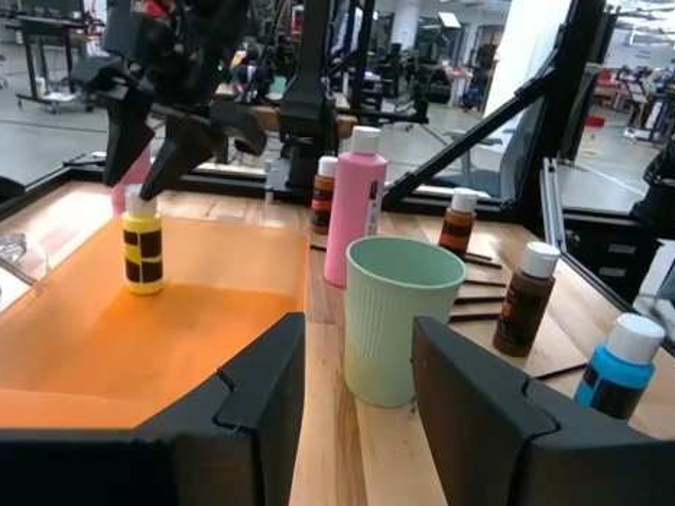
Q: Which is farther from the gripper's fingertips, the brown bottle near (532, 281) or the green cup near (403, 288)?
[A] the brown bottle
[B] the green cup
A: A
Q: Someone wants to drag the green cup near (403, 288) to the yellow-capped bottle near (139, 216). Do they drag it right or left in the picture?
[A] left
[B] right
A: A
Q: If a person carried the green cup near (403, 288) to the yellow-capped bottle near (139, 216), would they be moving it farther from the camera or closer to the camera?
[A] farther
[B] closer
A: A
